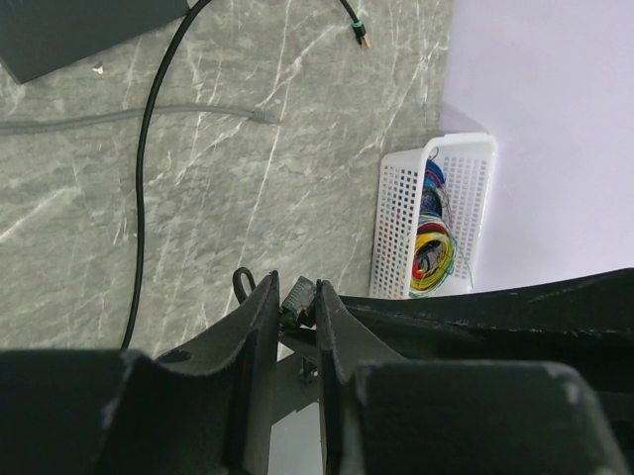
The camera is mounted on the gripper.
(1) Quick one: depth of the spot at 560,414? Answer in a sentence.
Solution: The estimated depth of the spot at 560,414 from the camera is 3.1 centimetres.
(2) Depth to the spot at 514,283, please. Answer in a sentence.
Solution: The distance from the camera to the spot at 514,283 is 76.4 centimetres.
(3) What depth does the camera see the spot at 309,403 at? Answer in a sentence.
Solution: The depth of the spot at 309,403 is 69.7 centimetres.
